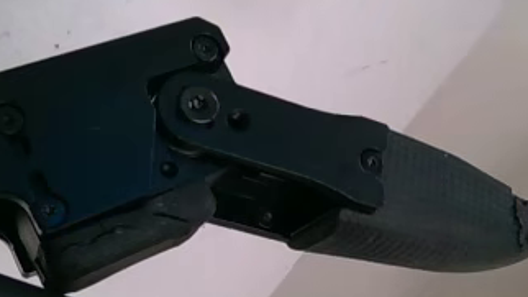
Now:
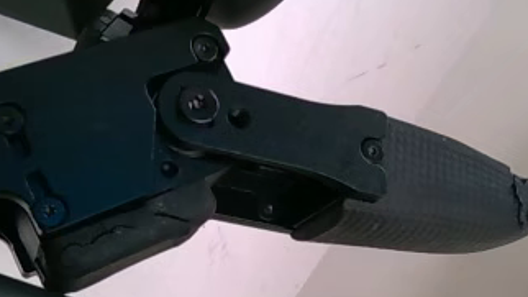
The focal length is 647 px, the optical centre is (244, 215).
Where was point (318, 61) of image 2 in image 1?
[322, 51]
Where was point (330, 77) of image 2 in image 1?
[332, 69]
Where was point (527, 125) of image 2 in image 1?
[526, 133]
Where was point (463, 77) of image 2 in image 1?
[467, 81]
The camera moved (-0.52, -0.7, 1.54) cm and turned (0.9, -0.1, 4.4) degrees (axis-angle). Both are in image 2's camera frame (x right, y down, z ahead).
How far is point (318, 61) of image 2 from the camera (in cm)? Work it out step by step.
In image 1: (322, 51)
Lens distortion: small
Corrected for the turn = (322, 51) rotated by (-0.9, 0.1, -4.4) degrees = (310, 56)
Shift in x = 310 − 318 = -8 px, too small to triangulate
Estimated depth ≈ 52.1 cm
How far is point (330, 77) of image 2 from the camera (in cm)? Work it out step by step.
In image 1: (332, 69)
Lens distortion: small
Corrected for the turn = (332, 69) rotated by (-0.9, 0.1, -4.4) degrees = (322, 73)
Shift in x = 322 − 330 = -8 px, too small to triangulate
Estimated depth ≈ 55.2 cm
